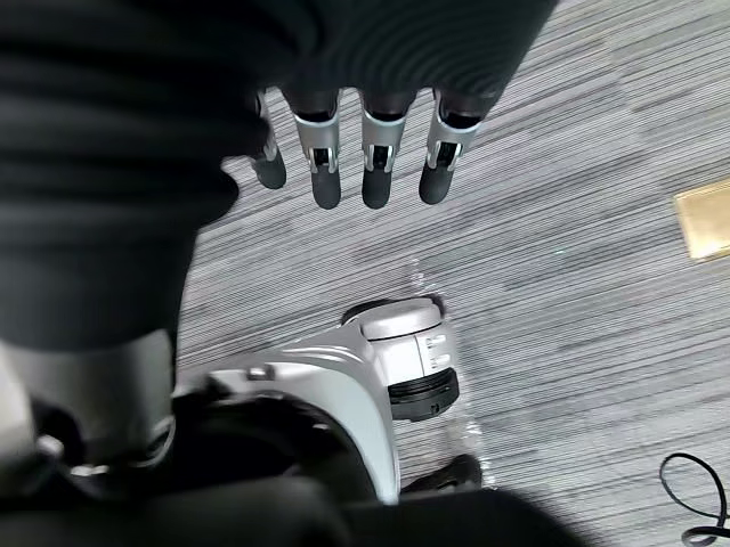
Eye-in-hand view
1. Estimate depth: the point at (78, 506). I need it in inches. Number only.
2.4
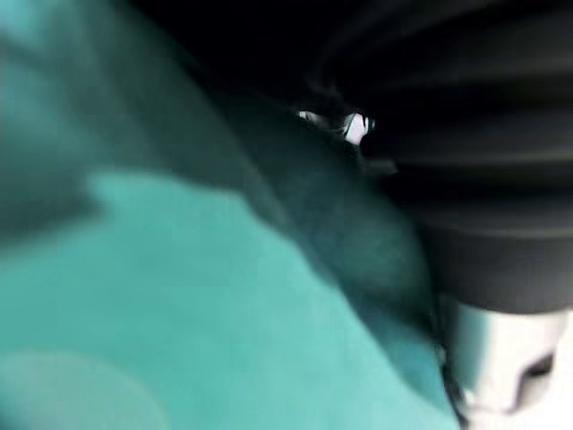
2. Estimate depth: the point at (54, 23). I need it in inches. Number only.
2.5
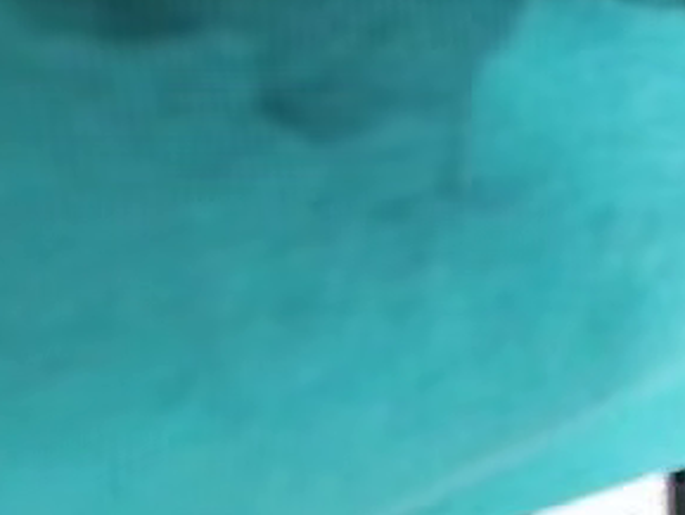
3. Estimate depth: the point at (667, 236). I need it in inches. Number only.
2.9
